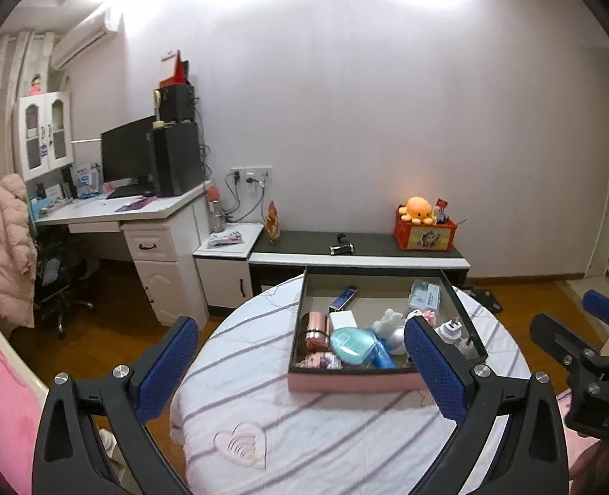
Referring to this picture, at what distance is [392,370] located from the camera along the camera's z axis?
26.5cm

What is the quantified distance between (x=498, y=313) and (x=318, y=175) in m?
1.538

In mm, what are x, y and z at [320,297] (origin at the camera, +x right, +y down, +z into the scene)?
(31, 97, 474)

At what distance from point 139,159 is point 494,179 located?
7.420ft

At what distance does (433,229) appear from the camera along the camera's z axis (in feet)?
4.020

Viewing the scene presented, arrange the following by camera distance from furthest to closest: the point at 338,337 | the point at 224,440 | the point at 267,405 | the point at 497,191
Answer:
the point at 497,191, the point at 338,337, the point at 267,405, the point at 224,440

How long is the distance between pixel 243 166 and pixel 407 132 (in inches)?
37.97

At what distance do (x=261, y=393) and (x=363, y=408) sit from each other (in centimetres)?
13.7

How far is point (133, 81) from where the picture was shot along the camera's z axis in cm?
111.0

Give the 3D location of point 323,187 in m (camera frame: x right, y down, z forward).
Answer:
(0.107, -0.344, 1.392)

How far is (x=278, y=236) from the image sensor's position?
4.552 ft

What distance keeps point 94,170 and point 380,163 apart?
6.906 feet

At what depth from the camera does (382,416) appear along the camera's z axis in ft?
0.832

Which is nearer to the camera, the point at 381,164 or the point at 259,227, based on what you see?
the point at 381,164

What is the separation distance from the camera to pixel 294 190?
141.0 centimetres

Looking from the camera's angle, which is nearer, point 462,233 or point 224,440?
point 224,440

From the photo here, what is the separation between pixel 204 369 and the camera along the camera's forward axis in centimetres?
31.9

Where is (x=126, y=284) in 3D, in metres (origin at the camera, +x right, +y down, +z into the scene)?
(-1.428, 0.301, 1.620)

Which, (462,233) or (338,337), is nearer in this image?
(338,337)

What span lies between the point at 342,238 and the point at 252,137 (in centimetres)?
76.0

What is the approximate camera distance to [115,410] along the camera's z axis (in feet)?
0.140

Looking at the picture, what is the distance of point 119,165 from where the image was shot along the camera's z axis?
3.980 feet

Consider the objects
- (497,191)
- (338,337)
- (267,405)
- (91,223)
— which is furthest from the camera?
(497,191)
